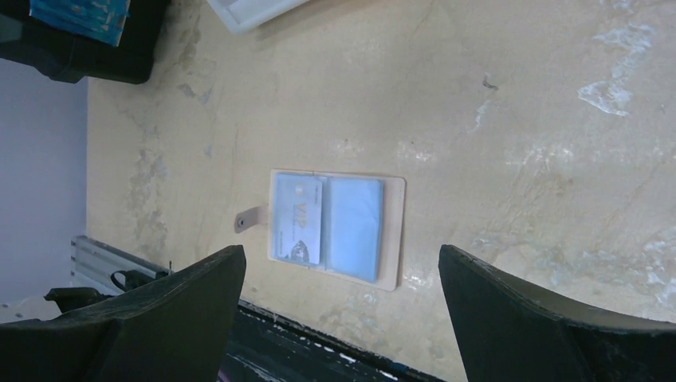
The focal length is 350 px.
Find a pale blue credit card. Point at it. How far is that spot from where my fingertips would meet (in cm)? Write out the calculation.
Where the fingertips would meet: at (340, 257), depth ≈ 14.8 cm
Pale blue credit card: at (296, 203), depth ≈ 37.3 cm
Ahead = object depth - fingertip depth = 37.3 - 14.8 = 22.5 cm
Right of the fingertips ≈ -4.9 cm
Down from the fingertips ≈ -1.8 cm
Distance = sqrt(ahead^2 + right^2 + down^2) = sqrt(22.5^2 + (-4.9)^2 + (-1.8)^2) = 23.1 cm
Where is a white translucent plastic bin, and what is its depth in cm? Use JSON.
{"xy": [235, 16], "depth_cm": 36.0}
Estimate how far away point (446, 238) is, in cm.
29.7
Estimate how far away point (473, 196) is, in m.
0.284
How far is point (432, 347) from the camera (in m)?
0.308
